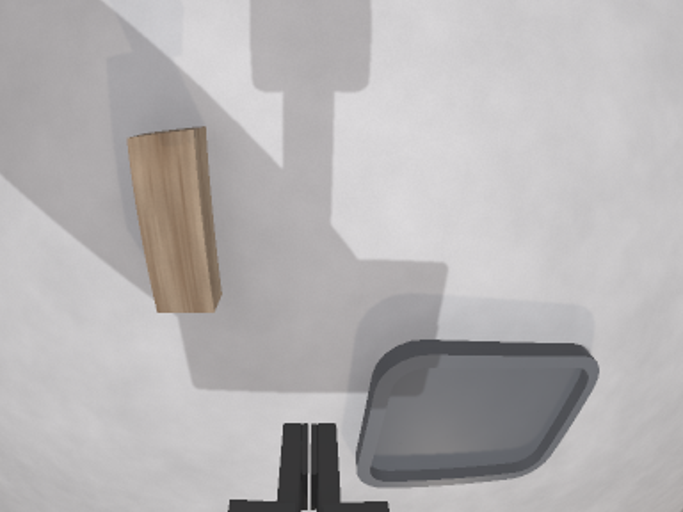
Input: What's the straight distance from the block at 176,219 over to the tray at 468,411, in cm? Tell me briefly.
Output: About 17.5 centimetres, straight-line.
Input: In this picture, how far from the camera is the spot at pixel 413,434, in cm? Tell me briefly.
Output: The spot at pixel 413,434 sits about 19.4 centimetres away.
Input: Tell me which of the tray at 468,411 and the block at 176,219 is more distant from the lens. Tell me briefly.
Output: The tray, I'd say.
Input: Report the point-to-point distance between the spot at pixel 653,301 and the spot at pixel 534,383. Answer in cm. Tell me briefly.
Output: Best guess: 9.2 centimetres.
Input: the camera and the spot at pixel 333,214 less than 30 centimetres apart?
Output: Yes
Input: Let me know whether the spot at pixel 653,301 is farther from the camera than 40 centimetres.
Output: No
